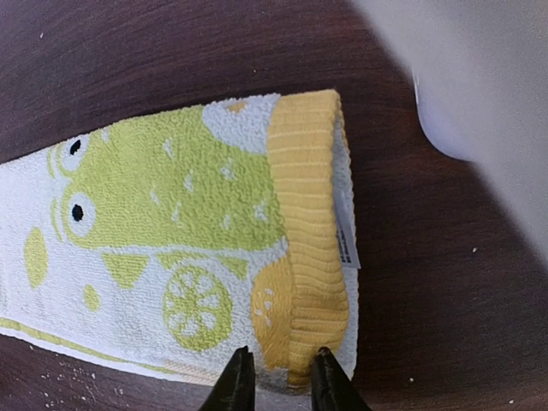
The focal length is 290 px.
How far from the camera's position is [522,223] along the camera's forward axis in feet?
0.302

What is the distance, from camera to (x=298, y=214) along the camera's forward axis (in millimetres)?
83

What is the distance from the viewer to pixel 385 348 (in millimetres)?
101

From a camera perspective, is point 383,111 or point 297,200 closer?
point 297,200

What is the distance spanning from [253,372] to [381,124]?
0.336 feet

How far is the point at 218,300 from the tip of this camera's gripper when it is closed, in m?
0.032

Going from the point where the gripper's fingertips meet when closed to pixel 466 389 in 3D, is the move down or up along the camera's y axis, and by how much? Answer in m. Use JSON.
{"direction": "down", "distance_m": 0.028}

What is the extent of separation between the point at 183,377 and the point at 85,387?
9.1cm

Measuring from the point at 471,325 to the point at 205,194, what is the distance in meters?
0.119

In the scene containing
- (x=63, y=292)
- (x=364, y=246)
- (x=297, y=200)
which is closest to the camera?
(x=297, y=200)

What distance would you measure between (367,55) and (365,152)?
4.4cm

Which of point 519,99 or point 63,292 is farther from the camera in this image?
point 63,292

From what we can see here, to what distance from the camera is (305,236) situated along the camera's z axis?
0.084 m

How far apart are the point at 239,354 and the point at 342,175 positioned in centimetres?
6.5

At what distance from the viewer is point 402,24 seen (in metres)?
0.107

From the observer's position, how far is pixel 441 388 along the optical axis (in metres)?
0.094

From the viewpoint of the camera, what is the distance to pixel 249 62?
12.0 centimetres

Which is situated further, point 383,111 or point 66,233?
point 66,233

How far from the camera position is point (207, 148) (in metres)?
0.098

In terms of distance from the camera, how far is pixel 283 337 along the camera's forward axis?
0.306 feet

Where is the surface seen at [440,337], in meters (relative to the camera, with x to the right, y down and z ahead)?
(0.066, 0.054, 0.097)

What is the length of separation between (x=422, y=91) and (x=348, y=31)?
0.139 feet

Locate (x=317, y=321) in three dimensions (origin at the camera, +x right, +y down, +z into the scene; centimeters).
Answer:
(1.2, 3.7, 8.7)

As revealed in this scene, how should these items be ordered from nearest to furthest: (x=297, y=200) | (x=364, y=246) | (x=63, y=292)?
(x=297, y=200), (x=364, y=246), (x=63, y=292)

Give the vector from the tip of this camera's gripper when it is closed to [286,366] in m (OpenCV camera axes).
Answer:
(0.001, 0.003, -0.001)

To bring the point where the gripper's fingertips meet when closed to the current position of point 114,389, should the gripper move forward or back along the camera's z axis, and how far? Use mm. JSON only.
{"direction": "forward", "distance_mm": 33}

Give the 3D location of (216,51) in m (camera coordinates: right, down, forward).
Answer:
(-0.030, -0.072, 0.123)
